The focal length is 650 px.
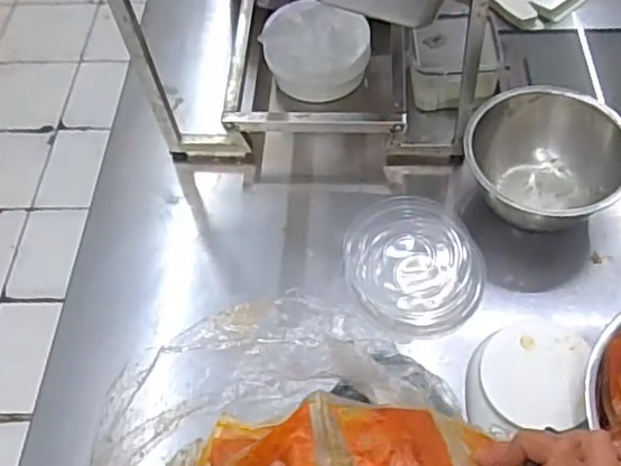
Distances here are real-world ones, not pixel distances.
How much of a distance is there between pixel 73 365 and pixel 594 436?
495 millimetres

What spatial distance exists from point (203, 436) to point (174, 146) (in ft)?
1.20

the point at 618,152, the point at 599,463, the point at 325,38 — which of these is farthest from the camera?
the point at 325,38

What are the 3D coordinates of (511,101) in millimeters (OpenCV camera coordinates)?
(225, -143, 722)

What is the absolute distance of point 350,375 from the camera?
49.9 cm

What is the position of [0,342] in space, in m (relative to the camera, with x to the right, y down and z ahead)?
(-0.792, 0.290, 1.737)

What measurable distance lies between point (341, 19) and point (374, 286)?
0.35m

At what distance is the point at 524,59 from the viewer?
84.7 centimetres

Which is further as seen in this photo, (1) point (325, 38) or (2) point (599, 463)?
(1) point (325, 38)

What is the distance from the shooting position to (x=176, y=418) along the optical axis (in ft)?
1.74

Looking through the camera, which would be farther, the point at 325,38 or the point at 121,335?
the point at 325,38

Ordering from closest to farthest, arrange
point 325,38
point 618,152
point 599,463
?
point 599,463 < point 618,152 < point 325,38

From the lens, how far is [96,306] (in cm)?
68.5

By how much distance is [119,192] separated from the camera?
758mm

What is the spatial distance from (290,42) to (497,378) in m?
0.45

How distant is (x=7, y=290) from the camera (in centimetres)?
179.6

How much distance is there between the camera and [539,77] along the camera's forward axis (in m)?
0.84

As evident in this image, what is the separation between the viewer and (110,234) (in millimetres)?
726

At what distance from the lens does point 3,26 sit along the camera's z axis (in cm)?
255.3

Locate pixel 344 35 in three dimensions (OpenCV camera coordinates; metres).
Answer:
(0.046, -0.237, 0.823)

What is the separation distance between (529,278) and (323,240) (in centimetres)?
24.5

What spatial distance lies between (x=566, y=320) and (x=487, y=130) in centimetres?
23.3
